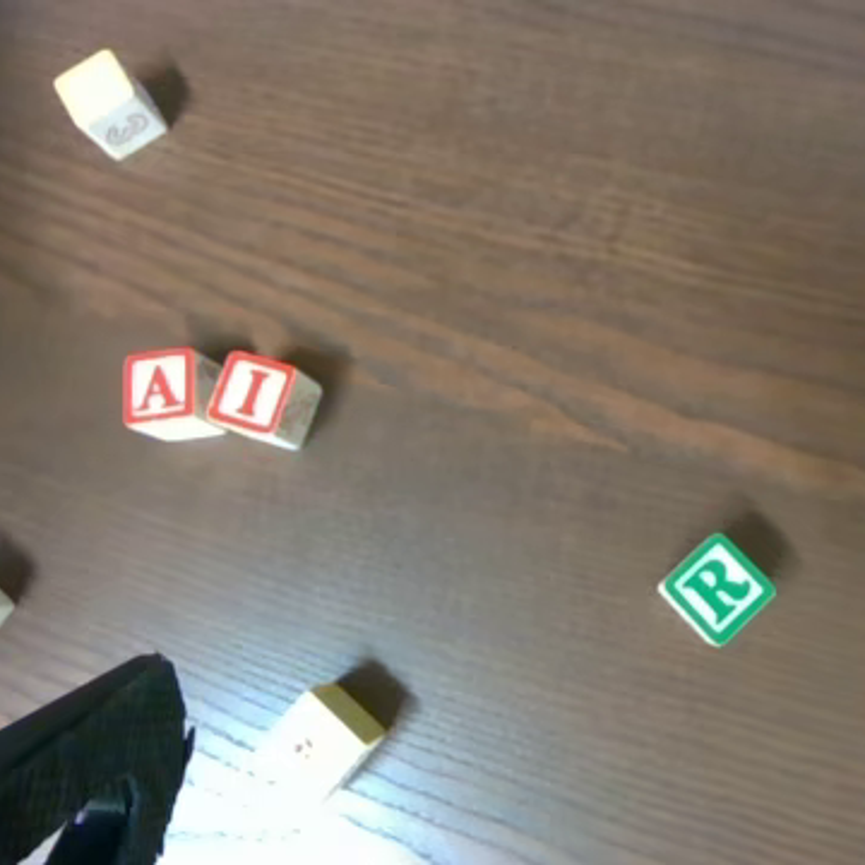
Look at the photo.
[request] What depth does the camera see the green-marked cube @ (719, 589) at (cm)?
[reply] ~27.7cm
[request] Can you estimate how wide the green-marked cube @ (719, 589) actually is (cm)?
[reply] ~3.0cm
